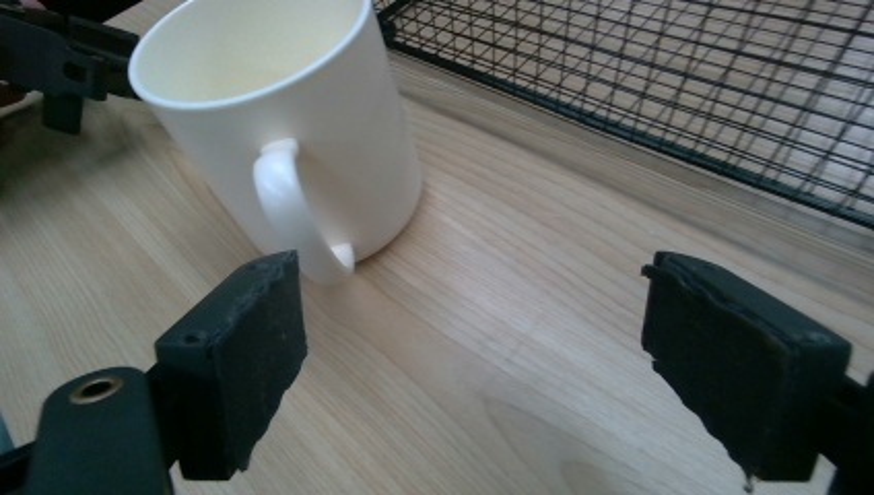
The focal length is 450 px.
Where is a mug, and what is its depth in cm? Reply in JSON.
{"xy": [283, 124], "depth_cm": 12.9}
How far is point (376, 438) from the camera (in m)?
0.15
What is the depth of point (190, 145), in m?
0.14
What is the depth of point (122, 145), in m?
0.28
